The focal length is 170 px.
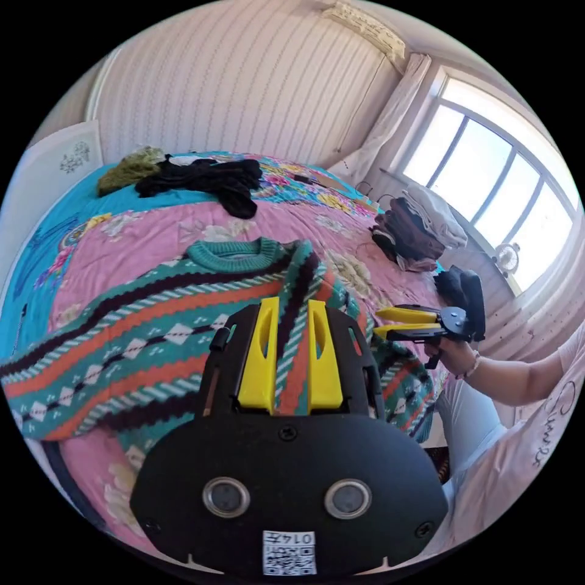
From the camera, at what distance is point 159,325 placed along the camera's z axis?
0.187m

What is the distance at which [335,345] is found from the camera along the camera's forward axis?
0.277 feet

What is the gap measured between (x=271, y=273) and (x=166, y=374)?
238 mm

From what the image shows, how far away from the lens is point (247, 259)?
12.55 inches

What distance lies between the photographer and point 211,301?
0.240 m

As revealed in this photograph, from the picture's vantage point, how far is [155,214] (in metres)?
0.343

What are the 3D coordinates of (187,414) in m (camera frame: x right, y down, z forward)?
(-0.114, 0.123, 0.137)

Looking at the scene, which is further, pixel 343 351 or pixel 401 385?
pixel 401 385

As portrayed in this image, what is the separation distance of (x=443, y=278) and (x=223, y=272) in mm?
821

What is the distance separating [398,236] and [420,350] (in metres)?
0.437

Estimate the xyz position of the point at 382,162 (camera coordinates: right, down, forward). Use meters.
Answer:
(0.901, -1.398, 1.289)

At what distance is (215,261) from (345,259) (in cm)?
34.2

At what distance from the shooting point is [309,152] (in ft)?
4.147

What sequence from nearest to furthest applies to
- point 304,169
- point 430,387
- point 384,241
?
point 430,387 < point 384,241 < point 304,169

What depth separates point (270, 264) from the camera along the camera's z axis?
1.106 feet

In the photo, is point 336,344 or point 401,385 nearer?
point 336,344

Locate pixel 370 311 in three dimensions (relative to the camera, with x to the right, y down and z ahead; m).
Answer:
(0.172, 0.029, 0.365)

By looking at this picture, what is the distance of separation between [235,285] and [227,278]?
0.067ft

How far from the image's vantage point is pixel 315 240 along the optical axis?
47.1cm

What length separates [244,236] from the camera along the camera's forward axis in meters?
0.387

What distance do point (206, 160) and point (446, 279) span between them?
1.301 meters

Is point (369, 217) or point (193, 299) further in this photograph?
point (369, 217)

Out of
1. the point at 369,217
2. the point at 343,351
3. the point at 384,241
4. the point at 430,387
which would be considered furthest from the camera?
the point at 369,217
